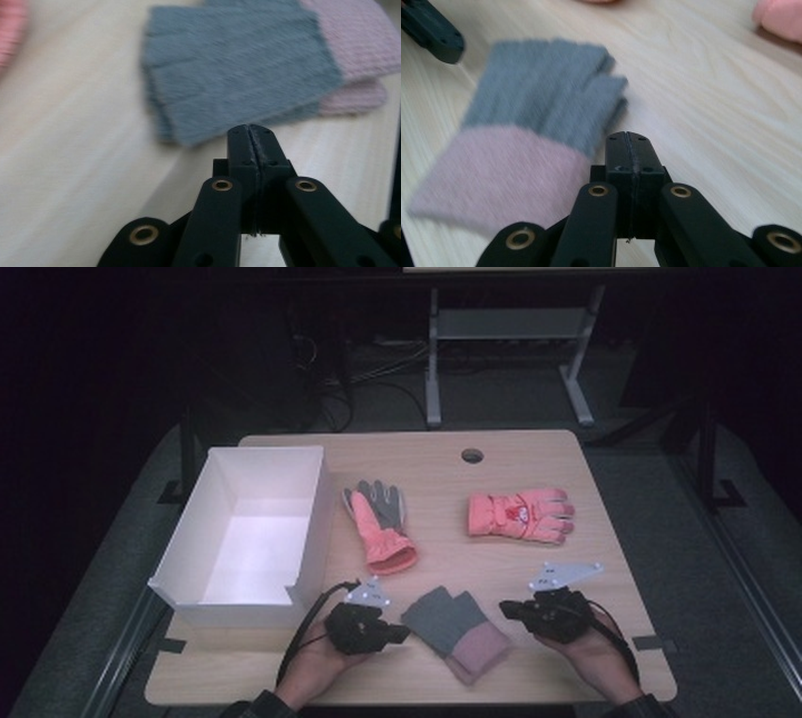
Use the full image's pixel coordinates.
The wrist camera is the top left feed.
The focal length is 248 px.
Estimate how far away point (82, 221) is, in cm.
10.9
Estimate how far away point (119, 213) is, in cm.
11.3
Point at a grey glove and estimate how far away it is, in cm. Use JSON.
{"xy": [236, 78], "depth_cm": 14.6}
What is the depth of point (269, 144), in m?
0.089
